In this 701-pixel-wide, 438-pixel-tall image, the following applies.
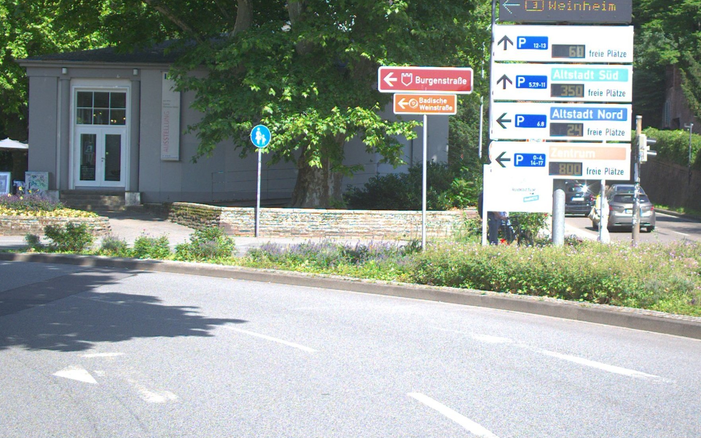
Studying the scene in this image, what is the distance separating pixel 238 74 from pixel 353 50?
7433 millimetres

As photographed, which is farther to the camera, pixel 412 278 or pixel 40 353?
pixel 412 278

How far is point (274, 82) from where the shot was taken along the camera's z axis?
40259mm

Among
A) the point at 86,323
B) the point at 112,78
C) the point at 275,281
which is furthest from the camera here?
the point at 112,78

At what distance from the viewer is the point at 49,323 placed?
16.2 m

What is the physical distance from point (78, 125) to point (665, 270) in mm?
34055

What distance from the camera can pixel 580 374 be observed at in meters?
11.6

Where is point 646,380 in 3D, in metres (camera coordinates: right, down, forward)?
(2.46, 1.34, 11.31)

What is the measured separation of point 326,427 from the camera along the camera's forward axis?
8.99 m

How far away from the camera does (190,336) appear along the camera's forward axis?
1466cm

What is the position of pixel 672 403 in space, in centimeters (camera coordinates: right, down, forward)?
(238, 136, 1006)

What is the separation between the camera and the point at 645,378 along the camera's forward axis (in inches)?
449

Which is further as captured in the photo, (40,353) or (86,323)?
(86,323)

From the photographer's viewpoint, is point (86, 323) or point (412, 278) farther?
point (412, 278)

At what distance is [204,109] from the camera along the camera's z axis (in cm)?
4821

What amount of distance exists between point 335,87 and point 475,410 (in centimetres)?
3244

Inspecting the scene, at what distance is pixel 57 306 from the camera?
1838cm

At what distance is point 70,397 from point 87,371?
1.48m

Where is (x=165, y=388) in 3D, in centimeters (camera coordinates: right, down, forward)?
(-147, 134, 1085)

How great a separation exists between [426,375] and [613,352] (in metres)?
2.79

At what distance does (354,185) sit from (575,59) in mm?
27864

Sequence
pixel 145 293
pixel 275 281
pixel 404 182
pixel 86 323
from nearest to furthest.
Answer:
pixel 86 323 → pixel 145 293 → pixel 275 281 → pixel 404 182

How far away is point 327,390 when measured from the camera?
34.9 feet
